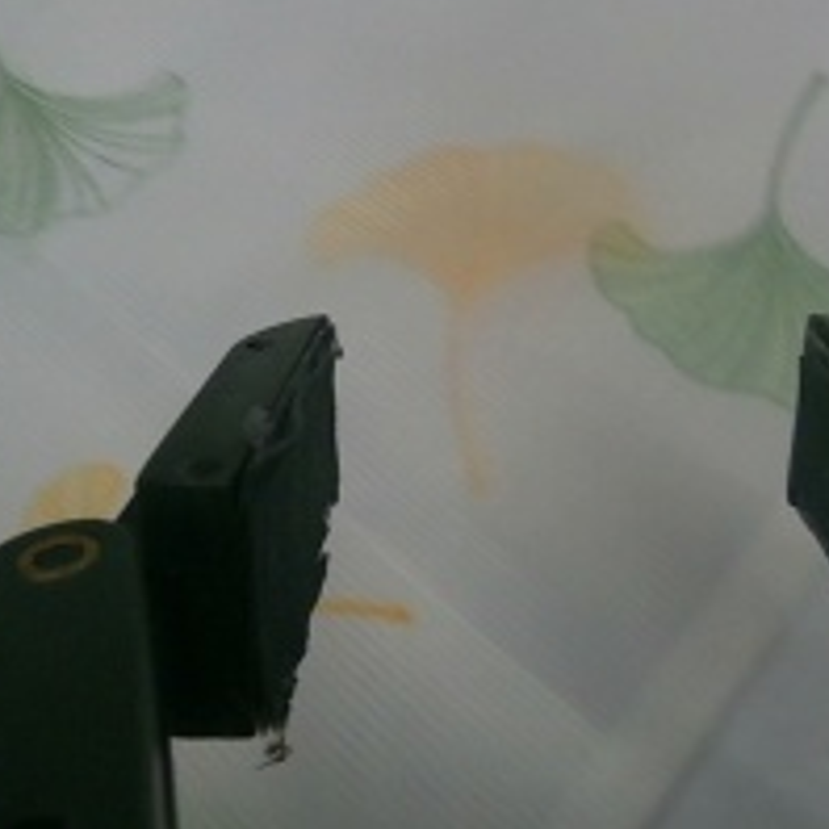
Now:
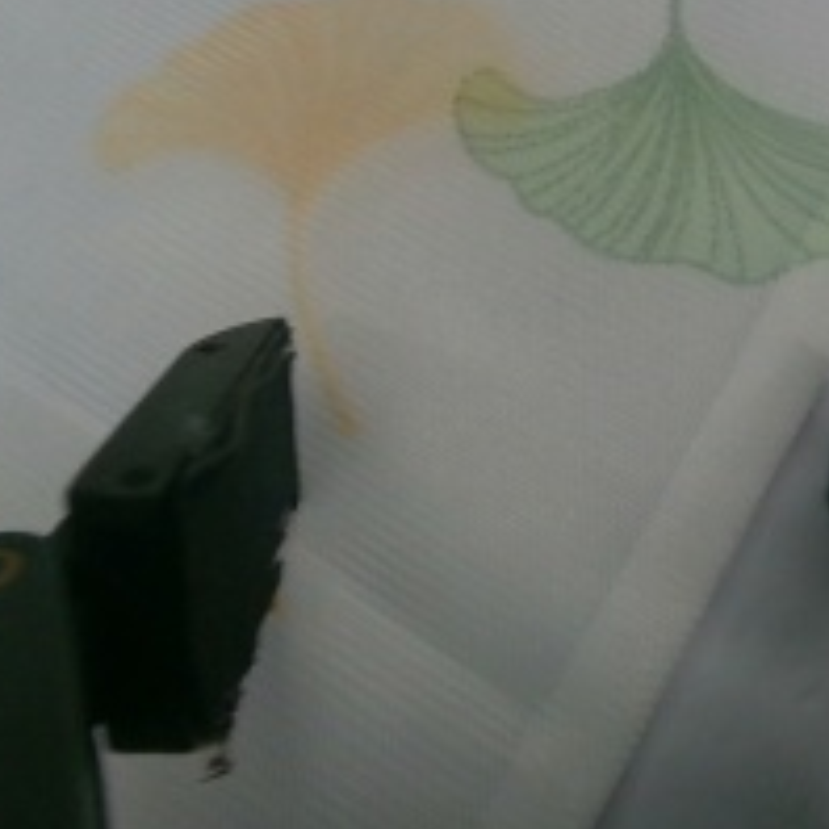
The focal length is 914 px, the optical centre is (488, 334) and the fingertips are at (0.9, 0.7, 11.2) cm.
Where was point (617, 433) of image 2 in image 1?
[685, 526]
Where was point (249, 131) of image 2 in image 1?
[426, 246]
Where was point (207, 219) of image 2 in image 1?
[387, 311]
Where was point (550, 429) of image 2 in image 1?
[632, 515]
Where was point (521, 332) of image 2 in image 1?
[619, 435]
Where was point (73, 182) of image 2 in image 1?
[287, 270]
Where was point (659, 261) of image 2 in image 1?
[741, 391]
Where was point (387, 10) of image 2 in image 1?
[544, 164]
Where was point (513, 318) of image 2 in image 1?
[615, 422]
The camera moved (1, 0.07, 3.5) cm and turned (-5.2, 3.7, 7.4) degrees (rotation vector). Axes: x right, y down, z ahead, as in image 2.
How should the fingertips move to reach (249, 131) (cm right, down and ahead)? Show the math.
Match in image 1: (426, 246)
Lens distortion: small
Without the rotation = (426, 246) rotated by (5.2, -3.7, -7.4) degrees = (349, 173)
Parallax in x = 349 - 249 = 100 px
Pixels from centre = 349 - 488 = -139 px
Depth = (focal length * move right - pixels from centre * move ahead) / parallax = (914 * 1 - (-139) * 3.5) / 100 = (914 - (-486.5)) / 100 = 1400.5 / 100 = 14.0 cm
Right of the camera = (x - centre x) * depth / focal length = (249 - 488) * 14.0 / 914 = -3.7 cm
Down from the camera = (y - centre y) * depth / focal length = (131 - 334) * 14.0 / 914 = -3.1 cm
Offset = (right, down, depth) - fingertips = (-3.7, -3.1, 14.0) - (0.9, 0.7, 11.2) = (-4.6, -3.8, 2.8) cm
If I closed now, would that point be between the fingertips? no
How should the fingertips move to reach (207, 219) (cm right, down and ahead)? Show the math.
Match in image 1: (387, 311)
Lens distortion: small
Without the rotation = (387, 311) rotated by (5.2, -3.7, -7.4) degrees = (319, 244)
Parallax in x = 319 - 207 = 112 px
Pixels from centre = 319 - 488 = -169 px
Depth = (focal length * move right - pixels from centre * move ahead) / parallax = (914 * 1 - (-169) * 3.5) / 112 = (914 - (-591.5)) / 112 = 1505.5 / 112 = 13.4 cm
Right of the camera = (x - centre x) * depth / focal length = (207 - 488) * 13.4 / 914 = -4.1 cm
Down from the camera = (y - centre y) * depth / focal length = (219 - 334) * 13.4 / 914 = -1.7 cm
Offset = (right, down, depth) - fingertips = (-4.1, -1.7, 13.4) - (0.9, 0.7, 11.2) = (-5.0, -2.4, 2.2) cm
If I closed now, would that point be between the fingertips? no
